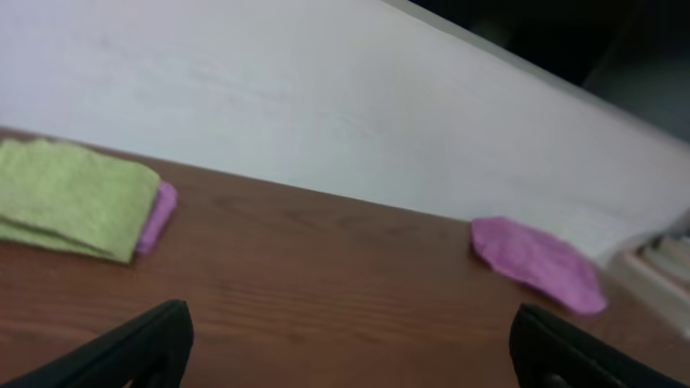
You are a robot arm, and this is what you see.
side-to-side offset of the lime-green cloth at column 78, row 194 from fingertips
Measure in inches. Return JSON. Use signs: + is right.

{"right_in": -10.4}

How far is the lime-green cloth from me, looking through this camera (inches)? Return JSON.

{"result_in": 13.4}

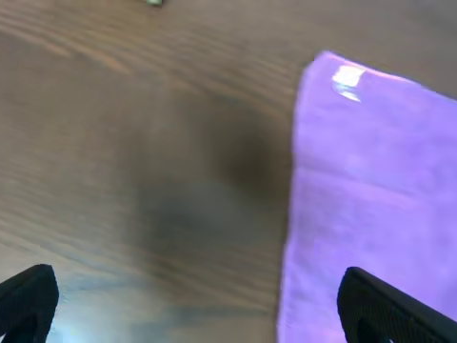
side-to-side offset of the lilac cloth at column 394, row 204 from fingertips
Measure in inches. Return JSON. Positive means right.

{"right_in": 7.5}

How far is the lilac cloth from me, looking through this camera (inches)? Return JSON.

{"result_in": 11.5}

